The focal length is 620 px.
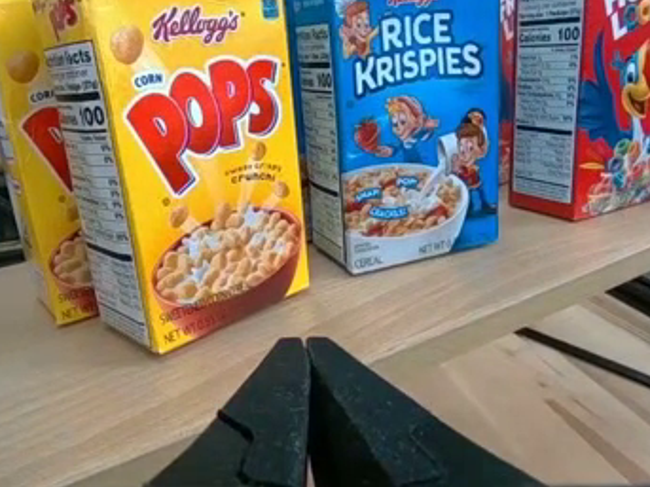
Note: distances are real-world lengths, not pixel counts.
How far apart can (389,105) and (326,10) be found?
0.157ft

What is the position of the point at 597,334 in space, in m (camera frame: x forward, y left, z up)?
(0.508, -0.212, -0.072)

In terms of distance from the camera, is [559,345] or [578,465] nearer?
[578,465]

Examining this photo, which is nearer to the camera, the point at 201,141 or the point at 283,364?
the point at 283,364

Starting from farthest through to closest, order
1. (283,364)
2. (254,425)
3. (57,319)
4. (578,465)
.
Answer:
(578,465) > (57,319) > (283,364) > (254,425)

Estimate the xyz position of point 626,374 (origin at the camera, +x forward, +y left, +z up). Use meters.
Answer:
(0.449, -0.207, -0.091)

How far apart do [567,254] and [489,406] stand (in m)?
0.15

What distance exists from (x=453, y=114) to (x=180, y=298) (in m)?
0.15

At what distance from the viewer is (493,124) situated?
0.974 feet

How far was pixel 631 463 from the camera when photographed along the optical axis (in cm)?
35.8

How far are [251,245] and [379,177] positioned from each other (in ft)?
0.23

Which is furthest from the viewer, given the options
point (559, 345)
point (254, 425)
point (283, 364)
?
point (559, 345)

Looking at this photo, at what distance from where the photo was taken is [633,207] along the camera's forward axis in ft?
1.18

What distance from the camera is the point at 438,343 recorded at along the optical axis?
0.23 meters

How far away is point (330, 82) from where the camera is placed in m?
0.26

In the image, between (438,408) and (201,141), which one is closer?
(201,141)

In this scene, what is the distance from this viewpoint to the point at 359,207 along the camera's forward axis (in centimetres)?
28.0

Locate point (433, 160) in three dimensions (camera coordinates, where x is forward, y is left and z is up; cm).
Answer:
(28.9, -4.8, 3.8)

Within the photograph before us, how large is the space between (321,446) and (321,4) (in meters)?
0.21

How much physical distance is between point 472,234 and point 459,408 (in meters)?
0.16

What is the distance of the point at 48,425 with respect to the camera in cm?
18.0

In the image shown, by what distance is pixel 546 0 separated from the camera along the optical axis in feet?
1.06

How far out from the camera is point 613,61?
1.065 feet
